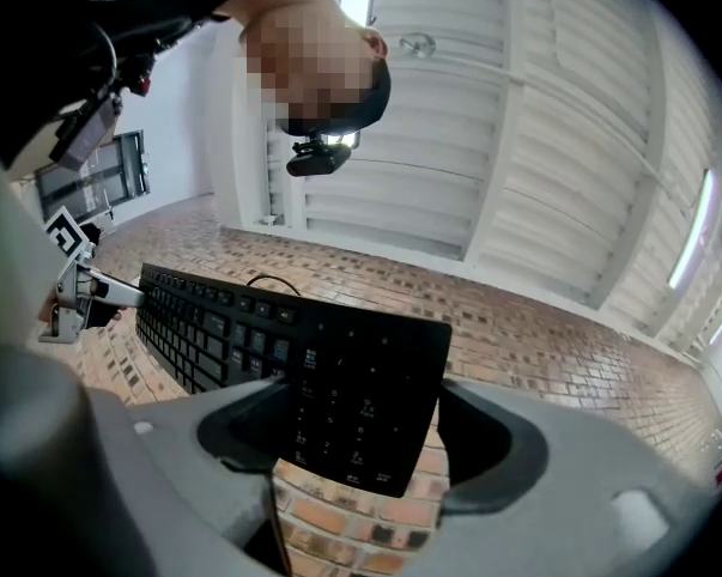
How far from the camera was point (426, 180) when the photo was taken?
3.986 feet

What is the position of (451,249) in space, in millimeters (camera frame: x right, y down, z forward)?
(766, -331, 1417)

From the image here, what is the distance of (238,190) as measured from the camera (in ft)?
4.39

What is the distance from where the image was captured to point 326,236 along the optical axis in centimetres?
140.3

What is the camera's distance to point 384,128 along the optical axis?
3.624ft

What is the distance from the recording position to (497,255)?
4.228 ft

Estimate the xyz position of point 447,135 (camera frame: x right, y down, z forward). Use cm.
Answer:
(60.6, -109.1, 99.5)

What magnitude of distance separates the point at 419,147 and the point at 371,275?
3.441ft

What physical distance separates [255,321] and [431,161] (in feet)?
4.99

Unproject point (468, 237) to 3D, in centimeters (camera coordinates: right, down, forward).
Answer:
(82.8, -39.6, 124.8)

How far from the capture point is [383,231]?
1.54 metres

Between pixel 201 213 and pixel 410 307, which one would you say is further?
pixel 201 213

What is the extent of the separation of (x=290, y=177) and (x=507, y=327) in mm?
1813

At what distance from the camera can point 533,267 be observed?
3.959ft

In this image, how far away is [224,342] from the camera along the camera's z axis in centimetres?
10.4

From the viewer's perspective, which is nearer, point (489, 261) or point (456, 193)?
point (456, 193)

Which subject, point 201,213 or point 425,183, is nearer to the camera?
point 425,183

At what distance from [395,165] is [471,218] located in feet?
2.34

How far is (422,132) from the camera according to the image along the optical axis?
1.04 metres

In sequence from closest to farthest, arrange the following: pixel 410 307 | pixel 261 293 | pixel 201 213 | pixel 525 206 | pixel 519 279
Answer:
pixel 261 293 < pixel 410 307 < pixel 525 206 < pixel 519 279 < pixel 201 213

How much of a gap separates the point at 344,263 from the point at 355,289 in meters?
0.26

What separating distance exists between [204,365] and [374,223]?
1575mm

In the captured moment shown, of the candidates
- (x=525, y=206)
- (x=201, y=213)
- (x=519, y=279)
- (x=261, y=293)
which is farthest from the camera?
(x=201, y=213)
